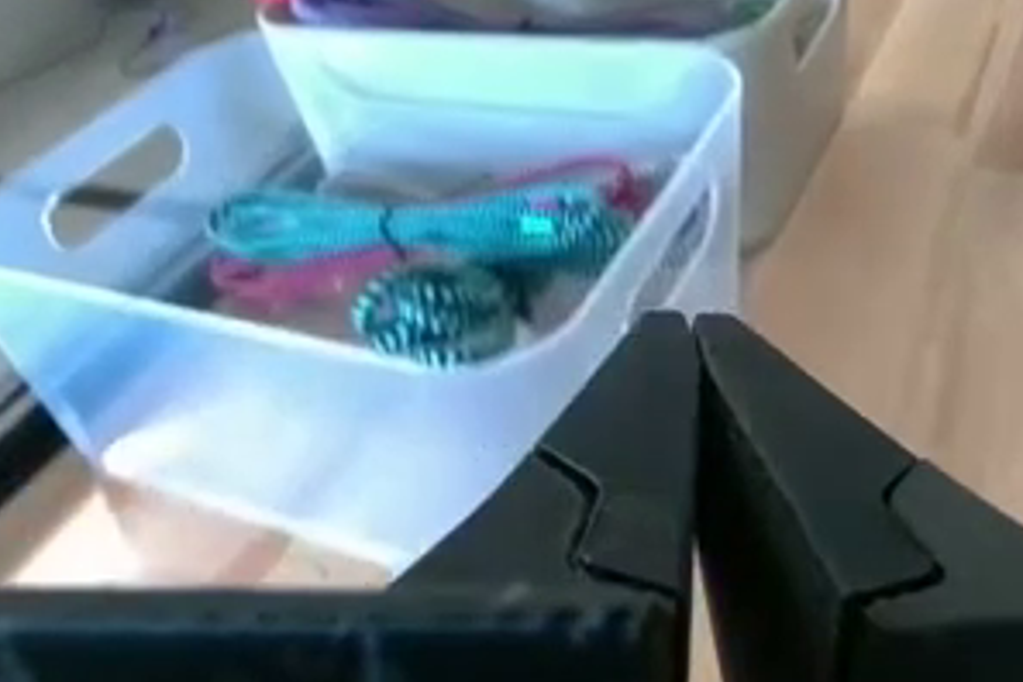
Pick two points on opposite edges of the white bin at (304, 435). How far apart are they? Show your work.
Actual size ~ 19.7 cm
Edges: (89, 455), (635, 46)
Apparent size = sqrt((635 - 89)**2 + (455 - 46)**2) = 682 px
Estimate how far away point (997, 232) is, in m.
0.361
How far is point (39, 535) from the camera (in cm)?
31.4
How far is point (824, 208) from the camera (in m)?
0.389
